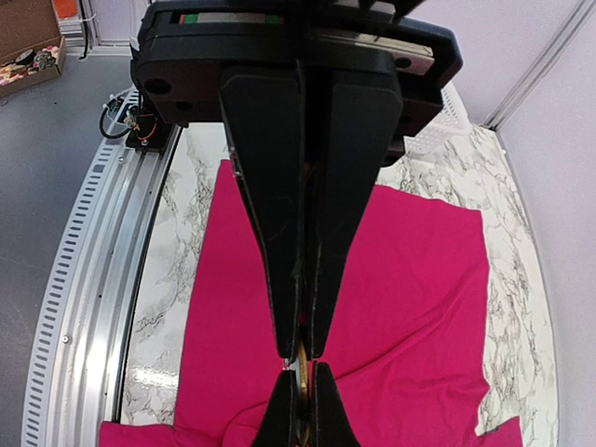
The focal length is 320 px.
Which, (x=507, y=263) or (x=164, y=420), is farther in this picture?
(x=507, y=263)

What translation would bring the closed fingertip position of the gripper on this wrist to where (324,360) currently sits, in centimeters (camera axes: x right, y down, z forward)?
(4.0, 11.6, 26.9)

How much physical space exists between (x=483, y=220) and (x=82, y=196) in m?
0.682

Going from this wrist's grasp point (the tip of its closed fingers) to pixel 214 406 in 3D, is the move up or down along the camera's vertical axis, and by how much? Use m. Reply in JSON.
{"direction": "down", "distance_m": 0.156}

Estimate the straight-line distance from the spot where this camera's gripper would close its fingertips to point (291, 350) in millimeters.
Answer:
18

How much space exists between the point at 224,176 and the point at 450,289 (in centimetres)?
38.0

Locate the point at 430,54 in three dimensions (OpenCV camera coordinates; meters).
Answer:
(0.042, -0.050, 0.081)

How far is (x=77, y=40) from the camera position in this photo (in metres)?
0.565

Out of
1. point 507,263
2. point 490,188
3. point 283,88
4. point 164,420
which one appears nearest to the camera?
point 283,88

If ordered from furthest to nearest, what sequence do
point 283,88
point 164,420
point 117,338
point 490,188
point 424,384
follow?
point 490,188 → point 424,384 → point 117,338 → point 164,420 → point 283,88

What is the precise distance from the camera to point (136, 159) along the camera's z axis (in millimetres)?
449

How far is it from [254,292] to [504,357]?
412 mm

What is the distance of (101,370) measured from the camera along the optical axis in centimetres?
30.8

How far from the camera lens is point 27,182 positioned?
1.285ft

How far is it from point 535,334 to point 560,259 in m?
0.171

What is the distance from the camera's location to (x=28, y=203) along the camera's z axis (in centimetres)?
37.8

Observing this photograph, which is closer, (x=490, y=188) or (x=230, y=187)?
(x=230, y=187)

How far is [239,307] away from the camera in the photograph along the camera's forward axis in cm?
37.7

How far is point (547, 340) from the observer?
438 mm

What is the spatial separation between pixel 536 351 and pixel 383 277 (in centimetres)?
34.6

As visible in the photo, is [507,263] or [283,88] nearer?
[283,88]

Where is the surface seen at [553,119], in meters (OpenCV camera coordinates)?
(0.585, -0.227, 0.522)

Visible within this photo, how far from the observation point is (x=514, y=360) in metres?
0.409

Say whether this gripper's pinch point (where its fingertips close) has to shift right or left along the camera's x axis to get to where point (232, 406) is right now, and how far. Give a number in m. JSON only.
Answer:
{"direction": "left", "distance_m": 0.067}

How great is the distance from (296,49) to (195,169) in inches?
16.39

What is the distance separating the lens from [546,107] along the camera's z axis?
0.543 metres

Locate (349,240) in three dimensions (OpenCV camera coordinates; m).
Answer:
(0.015, 0.005, 0.081)
